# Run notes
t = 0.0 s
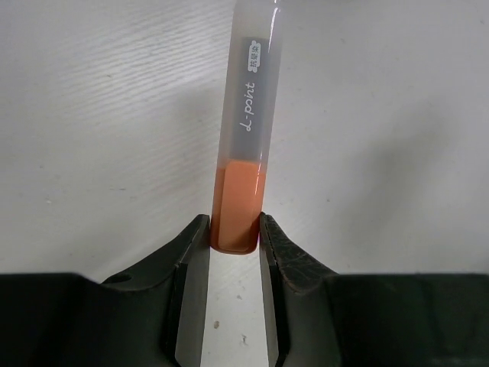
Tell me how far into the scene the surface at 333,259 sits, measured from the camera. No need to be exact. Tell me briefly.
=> The camera is 25 centimeters from the surface at 333,259.
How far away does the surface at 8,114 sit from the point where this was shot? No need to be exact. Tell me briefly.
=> Approximately 16 centimeters.
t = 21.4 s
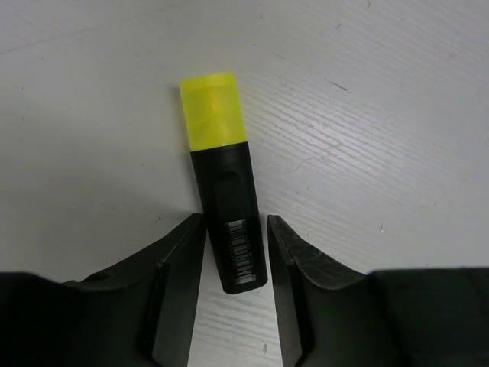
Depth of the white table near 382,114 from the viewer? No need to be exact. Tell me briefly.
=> That's 16 centimeters.
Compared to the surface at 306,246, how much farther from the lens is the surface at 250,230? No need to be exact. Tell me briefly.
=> by 4 centimeters
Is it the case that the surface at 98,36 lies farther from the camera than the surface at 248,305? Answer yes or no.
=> no
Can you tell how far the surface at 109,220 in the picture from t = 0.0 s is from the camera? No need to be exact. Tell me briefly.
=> About 18 centimeters.
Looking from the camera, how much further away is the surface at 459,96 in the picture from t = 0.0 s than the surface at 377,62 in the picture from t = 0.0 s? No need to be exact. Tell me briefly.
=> Something like 5 centimeters.
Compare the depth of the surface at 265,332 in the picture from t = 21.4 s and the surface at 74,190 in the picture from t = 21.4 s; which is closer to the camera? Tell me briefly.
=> The surface at 74,190 in the picture from t = 21.4 s, I think.
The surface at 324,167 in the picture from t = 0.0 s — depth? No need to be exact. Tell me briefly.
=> Roughly 24 centimeters from the viewpoint.
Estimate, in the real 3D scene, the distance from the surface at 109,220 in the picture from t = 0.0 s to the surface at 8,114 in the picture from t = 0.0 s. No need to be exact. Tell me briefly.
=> That's roughly 8 centimeters.
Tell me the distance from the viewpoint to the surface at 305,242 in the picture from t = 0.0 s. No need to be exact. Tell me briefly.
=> Its depth is about 24 centimeters.
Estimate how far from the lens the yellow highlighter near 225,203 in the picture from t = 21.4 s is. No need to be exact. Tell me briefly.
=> Depth: 14 centimeters.
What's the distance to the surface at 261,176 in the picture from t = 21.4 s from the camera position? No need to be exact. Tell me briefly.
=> Roughly 15 centimeters from the viewpoint.
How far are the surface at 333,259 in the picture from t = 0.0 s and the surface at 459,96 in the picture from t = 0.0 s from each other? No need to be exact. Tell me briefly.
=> That's roughly 22 centimeters.
